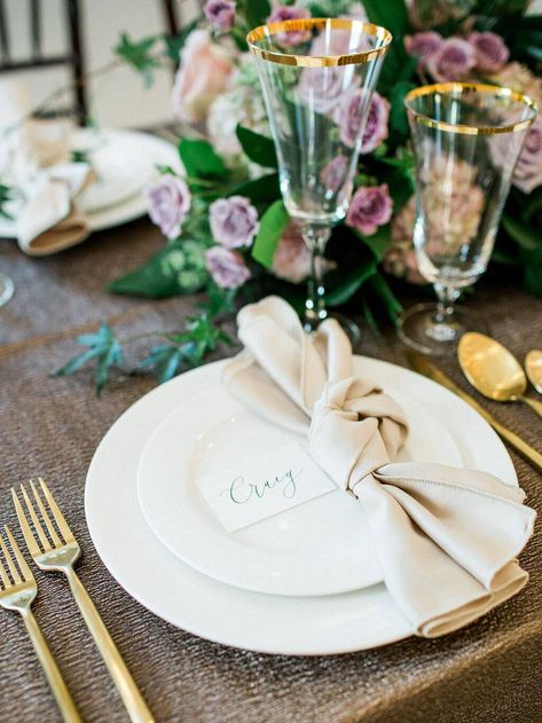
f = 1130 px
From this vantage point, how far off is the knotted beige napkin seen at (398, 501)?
~68.5cm
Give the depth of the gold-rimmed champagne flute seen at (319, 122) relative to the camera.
~84.8cm
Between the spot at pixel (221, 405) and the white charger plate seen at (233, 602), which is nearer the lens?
The white charger plate seen at (233, 602)
